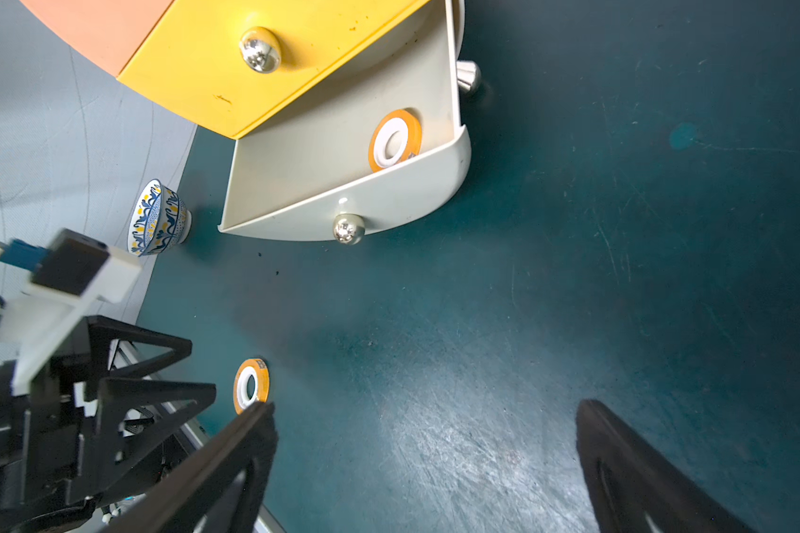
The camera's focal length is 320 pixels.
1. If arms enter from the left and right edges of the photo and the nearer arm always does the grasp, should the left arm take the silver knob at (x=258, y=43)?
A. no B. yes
B. yes
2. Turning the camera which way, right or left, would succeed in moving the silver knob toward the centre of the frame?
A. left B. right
A. left
